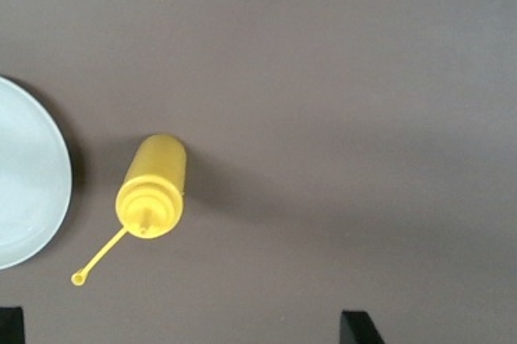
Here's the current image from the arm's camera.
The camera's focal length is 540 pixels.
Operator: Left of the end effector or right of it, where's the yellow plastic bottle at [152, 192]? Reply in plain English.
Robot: In the photo, the yellow plastic bottle at [152, 192] is found to the left of the gripper.
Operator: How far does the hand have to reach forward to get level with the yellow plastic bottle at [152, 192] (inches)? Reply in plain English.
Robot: Depth-wise, along the approach, the yellow plastic bottle at [152, 192] lies in front of the fingers by 8.3 in.
